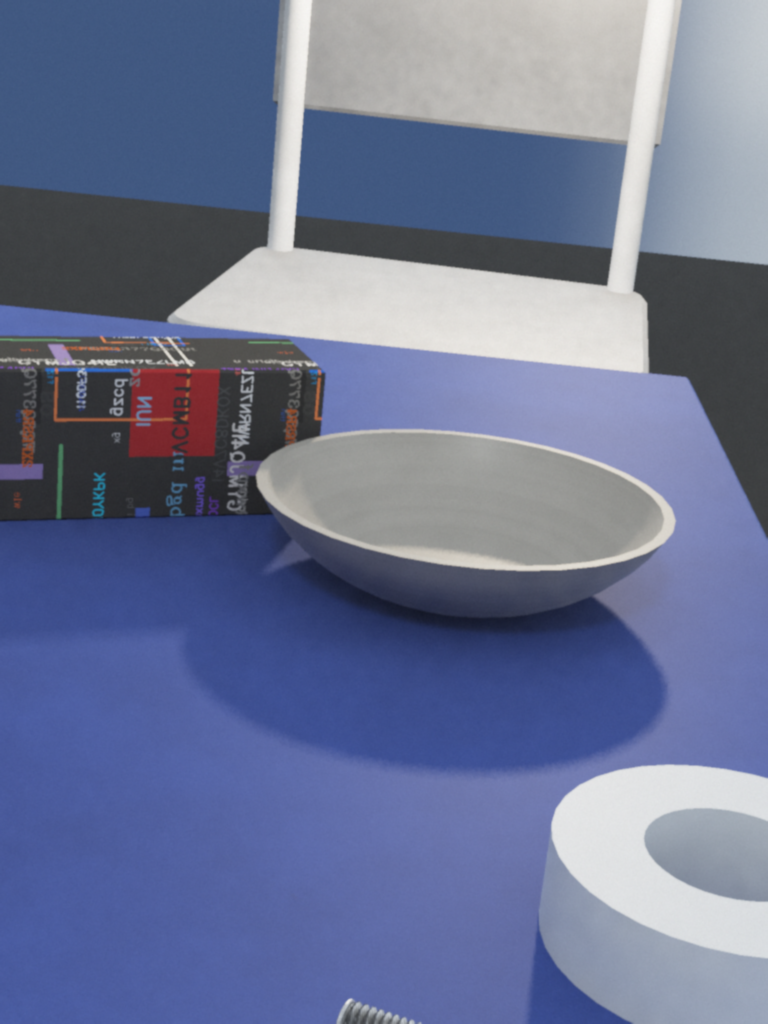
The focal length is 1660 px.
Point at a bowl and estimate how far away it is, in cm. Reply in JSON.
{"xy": [463, 519], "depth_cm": 49.8}
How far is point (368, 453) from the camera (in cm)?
50.1
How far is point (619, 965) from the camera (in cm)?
28.1
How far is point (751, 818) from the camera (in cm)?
31.5
